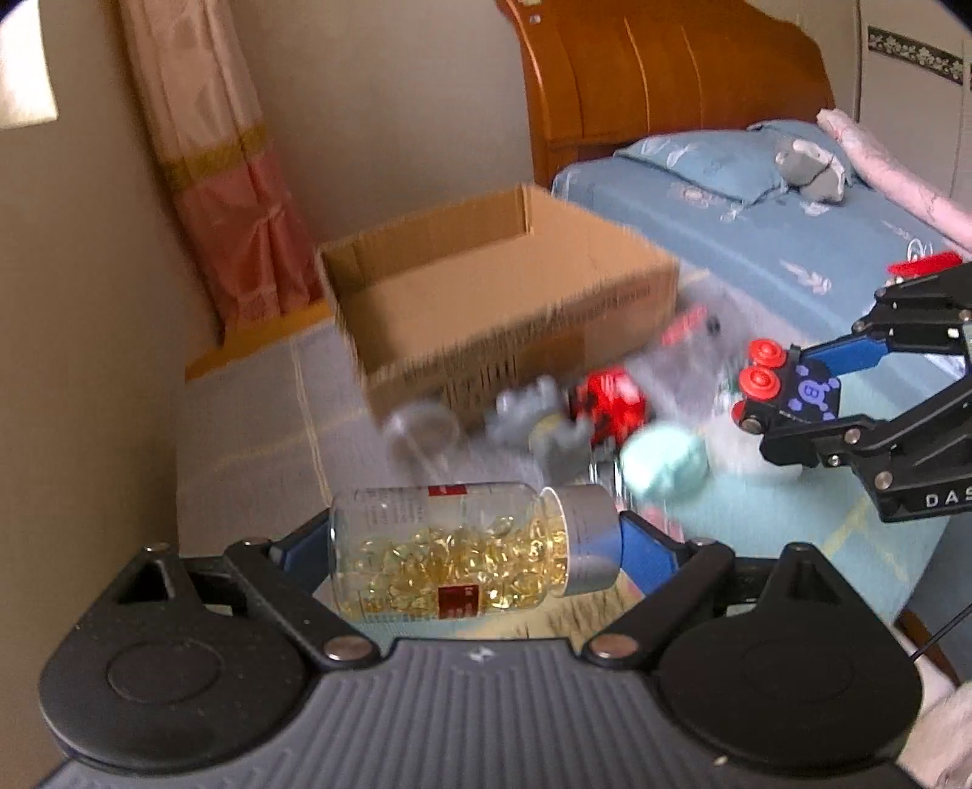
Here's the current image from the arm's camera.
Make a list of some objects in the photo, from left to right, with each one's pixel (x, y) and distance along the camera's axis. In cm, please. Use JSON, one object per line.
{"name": "pink curtain", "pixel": [254, 249], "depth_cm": 77.8}
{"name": "cardboard box", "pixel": [462, 304], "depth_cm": 41.5}
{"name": "gray plush toy", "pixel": [533, 419], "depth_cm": 27.6}
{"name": "wooden headboard bed", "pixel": [601, 76], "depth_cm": 96.8}
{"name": "red object", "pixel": [616, 405], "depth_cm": 28.7}
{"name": "mint green ball", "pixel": [662, 461], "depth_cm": 25.7}
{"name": "red object", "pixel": [688, 320], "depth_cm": 30.3}
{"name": "blue pillow", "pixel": [740, 165], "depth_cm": 86.9}
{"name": "red object", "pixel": [757, 382], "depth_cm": 17.6}
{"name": "red object", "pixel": [766, 352], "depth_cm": 18.1}
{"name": "blue pillow", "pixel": [811, 132], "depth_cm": 100.5}
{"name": "gray plush toy", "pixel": [819, 176], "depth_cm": 79.5}

